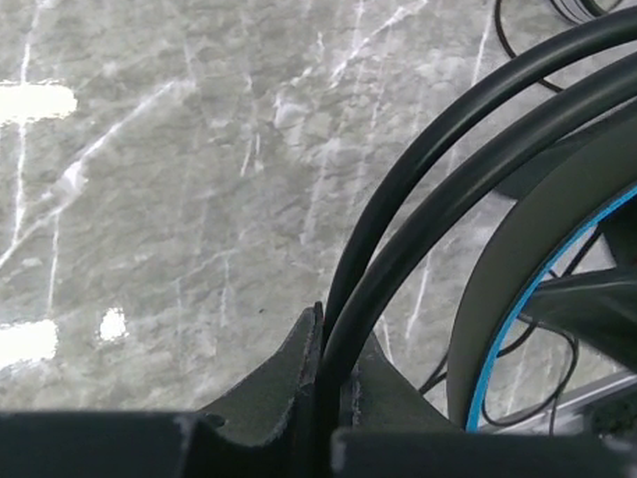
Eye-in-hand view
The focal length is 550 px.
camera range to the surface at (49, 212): 0.332 metres
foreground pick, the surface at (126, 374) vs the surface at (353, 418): the surface at (353, 418)
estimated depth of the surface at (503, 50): 0.429 metres
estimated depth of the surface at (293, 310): 0.395 metres
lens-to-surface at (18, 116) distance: 0.321 metres
